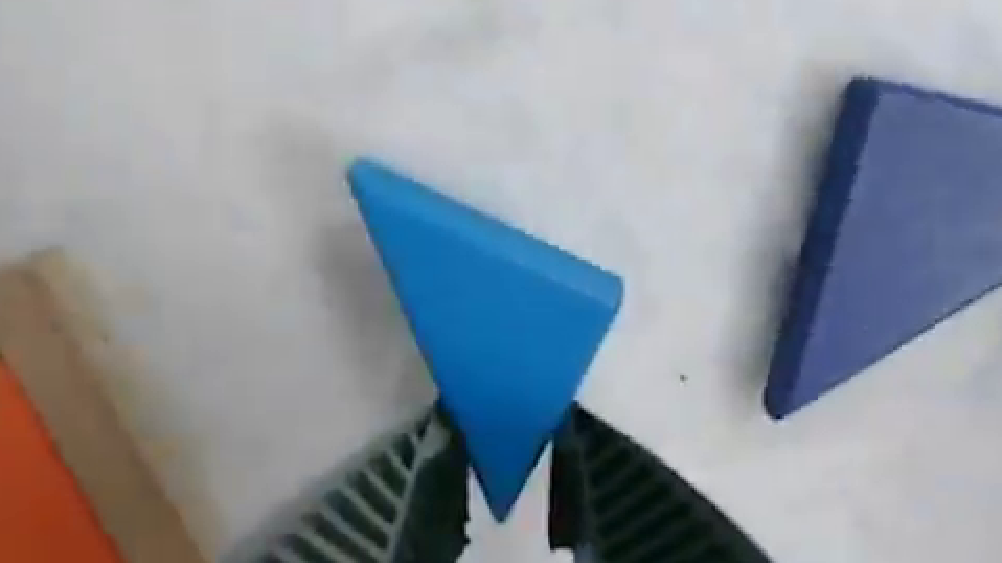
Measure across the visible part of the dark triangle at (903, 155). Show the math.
Real size ≈ 3.4 cm
Endpoints: (856, 78), (987, 292)
Size in the image = √((987 − 856)² + (292 − 78)²) = 251 px
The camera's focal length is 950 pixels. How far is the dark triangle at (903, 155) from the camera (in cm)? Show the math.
Distance = focal length × real size ÷ size in the image = 950 × 3.4 ÷ 251 = 12.9 cm
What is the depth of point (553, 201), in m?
0.122
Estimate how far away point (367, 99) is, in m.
0.116
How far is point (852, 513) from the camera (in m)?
0.136
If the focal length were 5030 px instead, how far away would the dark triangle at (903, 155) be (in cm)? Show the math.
Distance = focal length × real size ÷ size in the image = 5030 × 3.4 ÷ 251 = 68.1 cm
